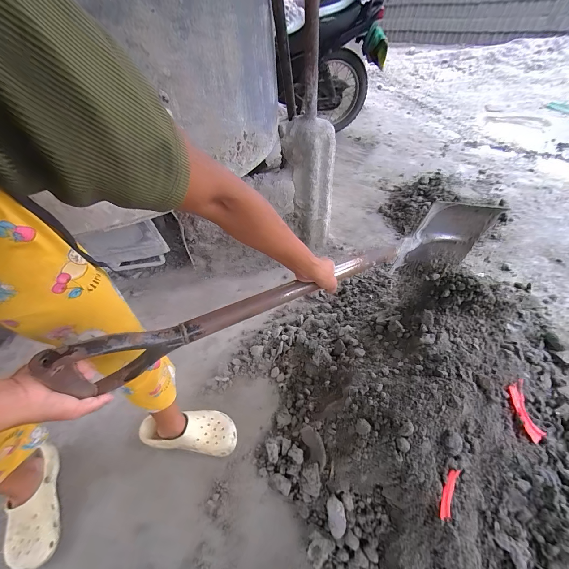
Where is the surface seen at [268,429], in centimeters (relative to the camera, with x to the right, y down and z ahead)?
(-4.8, 43.5, 78.8)

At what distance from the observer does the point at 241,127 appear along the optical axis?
72.5cm

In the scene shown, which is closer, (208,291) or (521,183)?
(208,291)

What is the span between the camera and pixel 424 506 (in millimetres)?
555

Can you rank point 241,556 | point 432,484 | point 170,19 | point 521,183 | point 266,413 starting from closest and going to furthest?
point 170,19
point 432,484
point 241,556
point 266,413
point 521,183

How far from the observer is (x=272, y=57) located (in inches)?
32.46

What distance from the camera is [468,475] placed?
582mm

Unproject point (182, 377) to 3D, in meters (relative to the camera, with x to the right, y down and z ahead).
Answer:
(-0.344, 0.313, 0.891)

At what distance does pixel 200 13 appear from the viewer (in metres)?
0.522

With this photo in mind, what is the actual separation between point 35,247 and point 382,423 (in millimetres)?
725

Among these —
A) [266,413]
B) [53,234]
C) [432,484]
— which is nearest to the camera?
[53,234]

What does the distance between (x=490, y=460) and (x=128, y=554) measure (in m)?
0.894

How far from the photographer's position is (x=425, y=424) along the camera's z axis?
591 mm

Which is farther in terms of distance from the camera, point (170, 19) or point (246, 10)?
point (246, 10)

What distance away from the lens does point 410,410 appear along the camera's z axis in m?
0.599

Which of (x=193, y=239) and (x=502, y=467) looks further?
(x=193, y=239)

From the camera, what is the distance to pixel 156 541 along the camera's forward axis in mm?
638

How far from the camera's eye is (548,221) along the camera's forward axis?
1.545 metres

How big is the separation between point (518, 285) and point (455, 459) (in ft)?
3.145

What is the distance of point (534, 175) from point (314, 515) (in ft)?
8.570

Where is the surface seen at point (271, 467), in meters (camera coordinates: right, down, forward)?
(-0.035, 0.497, 0.716)

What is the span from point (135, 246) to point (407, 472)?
1141 mm

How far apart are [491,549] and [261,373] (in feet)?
2.258
